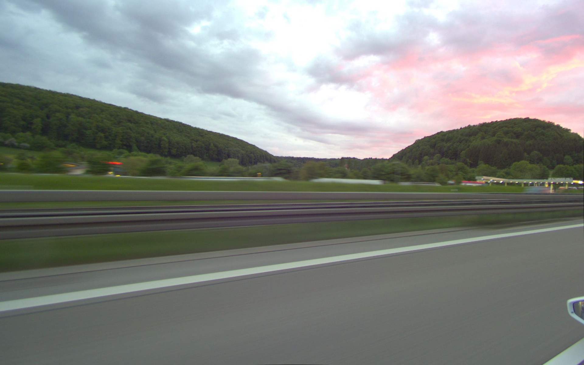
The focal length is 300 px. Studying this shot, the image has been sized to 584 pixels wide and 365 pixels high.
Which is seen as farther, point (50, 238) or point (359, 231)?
point (359, 231)

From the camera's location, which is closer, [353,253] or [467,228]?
[353,253]

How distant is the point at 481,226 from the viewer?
36.8 ft

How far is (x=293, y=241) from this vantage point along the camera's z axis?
7.09 metres

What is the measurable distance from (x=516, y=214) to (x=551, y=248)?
28.9 ft

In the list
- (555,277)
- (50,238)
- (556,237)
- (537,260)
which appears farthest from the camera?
(556,237)

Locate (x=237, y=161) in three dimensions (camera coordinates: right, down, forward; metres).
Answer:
(-7.22, -2.90, 38.28)

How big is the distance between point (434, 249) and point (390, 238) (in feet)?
4.36

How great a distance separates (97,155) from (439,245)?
70.5m

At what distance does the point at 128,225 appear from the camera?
5.46 metres

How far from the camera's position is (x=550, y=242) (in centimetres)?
860

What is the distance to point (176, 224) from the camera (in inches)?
230

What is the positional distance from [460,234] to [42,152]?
74038 millimetres

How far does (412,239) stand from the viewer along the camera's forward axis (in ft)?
28.2

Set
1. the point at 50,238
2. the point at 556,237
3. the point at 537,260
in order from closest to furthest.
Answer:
the point at 50,238, the point at 537,260, the point at 556,237

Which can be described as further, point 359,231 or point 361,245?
point 359,231

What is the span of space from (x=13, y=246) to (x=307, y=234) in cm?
598

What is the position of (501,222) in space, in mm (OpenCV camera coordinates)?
(8925, 1546, 12894)

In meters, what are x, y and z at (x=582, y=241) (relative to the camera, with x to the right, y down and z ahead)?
(8.55, 1.64, 8.90)

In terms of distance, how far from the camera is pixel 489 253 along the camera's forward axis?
7.04 meters

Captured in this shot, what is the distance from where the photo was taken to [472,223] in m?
11.7

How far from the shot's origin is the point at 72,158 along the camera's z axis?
199 ft

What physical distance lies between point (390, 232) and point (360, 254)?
8.34ft
